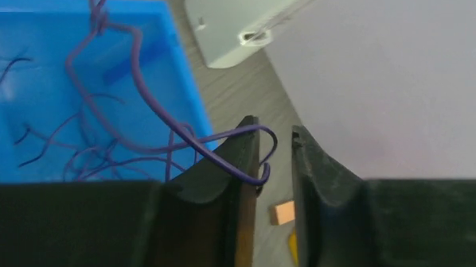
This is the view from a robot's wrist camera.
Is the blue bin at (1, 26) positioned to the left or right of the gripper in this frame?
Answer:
Confirmed: left.
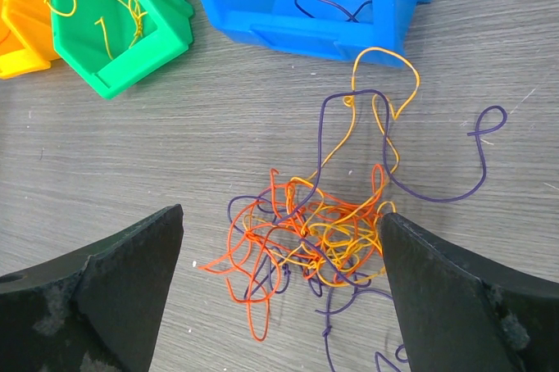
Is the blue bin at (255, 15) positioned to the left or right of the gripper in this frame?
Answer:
Confirmed: left.
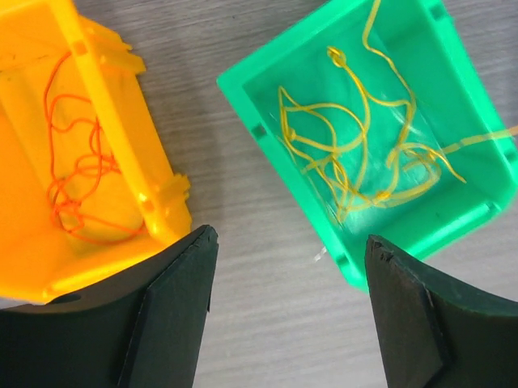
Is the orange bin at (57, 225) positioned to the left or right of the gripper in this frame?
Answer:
Confirmed: left.
